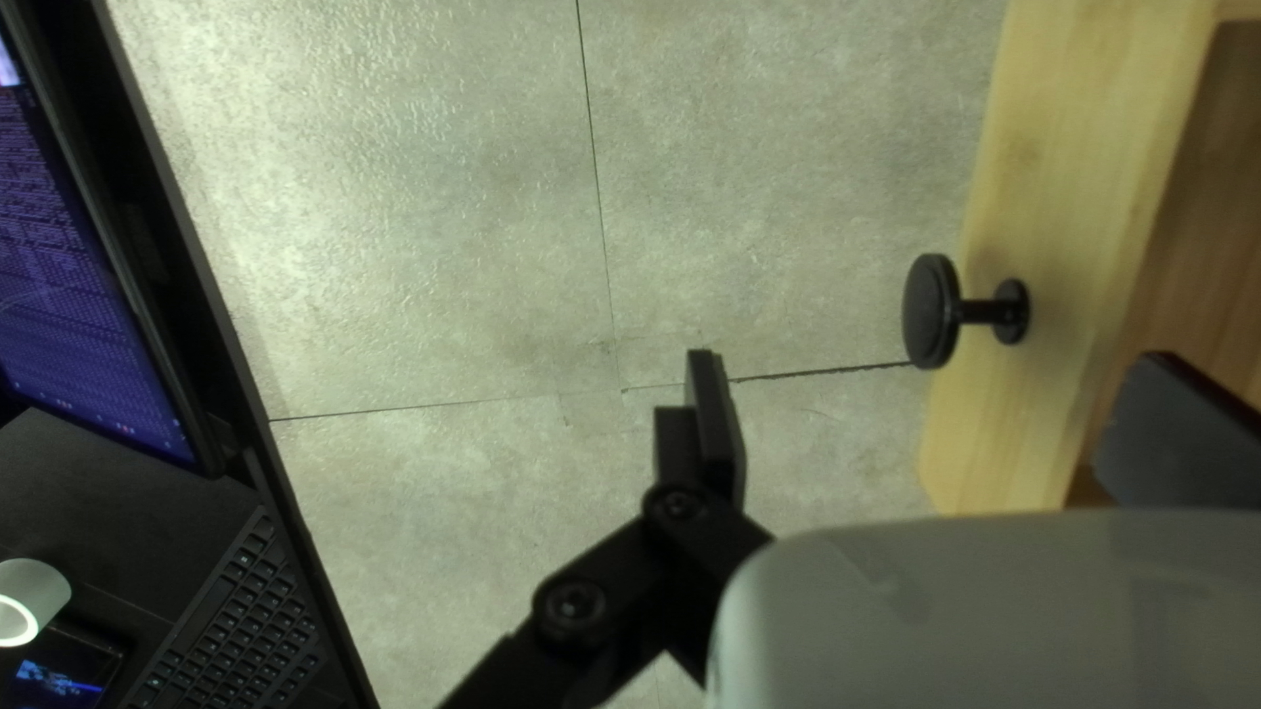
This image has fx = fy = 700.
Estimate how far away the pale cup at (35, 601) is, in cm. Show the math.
Actual size ~ 6.3 cm
Edges: (35, 560), (35, 636)
Size in pixels = 636 - 560 = 76 px
Depth = focal length * actual size / size in pixels = 700 * 6.3 / 76 = 58.0 cm
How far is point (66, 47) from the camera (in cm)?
26.0
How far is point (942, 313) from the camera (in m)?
0.18
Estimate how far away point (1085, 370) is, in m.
0.16
